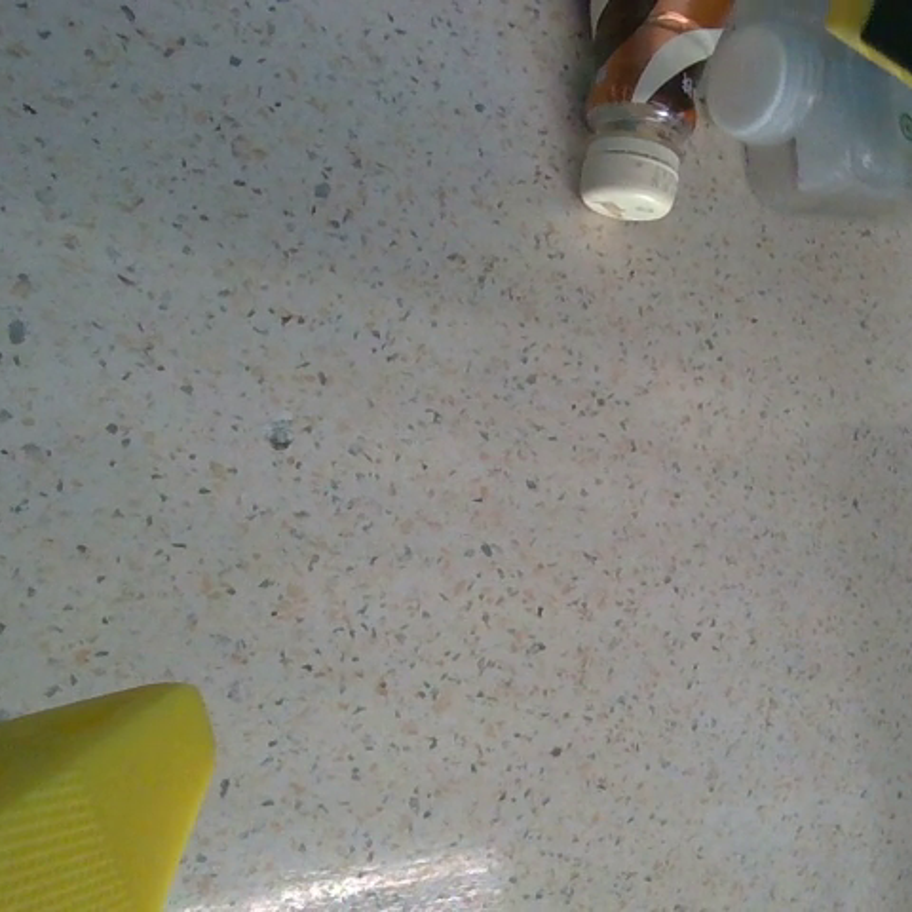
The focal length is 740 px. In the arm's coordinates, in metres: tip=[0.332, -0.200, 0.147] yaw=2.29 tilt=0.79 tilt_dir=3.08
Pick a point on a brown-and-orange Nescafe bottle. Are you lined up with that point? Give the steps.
Brown-and-orange Nescafe bottle: pixel (643, 76)
Where the gripper would land if it went straight down: (294, 602)
Error right in the picture: about 0.093 m
Error up in the picture: about 0.162 m
Picture right, in the arm's axes = (cos(yaw), sin(yaw)) = (cos(2.29), sin(2.29)) = (-0.659, 0.752)
Picture up, in the arm's axes = (-sin(yaw), cos(yaw)) = (-0.752, -0.659)
Move = error right * picture right + error up * picture up = 0.093 * (-0.659, 0.752) + 0.162 * (-0.752, -0.659) = (-0.183, -0.037) m
Target = tip + move = (0.332, -0.200) + (-0.183, -0.037) = (0.149, -0.237) m
Distance to move = sqrt((-0.183)^2 + (-0.037)^2) = 0.187 m
Lined up (within 0.02 m)? 0.187 >= 0.02, so no
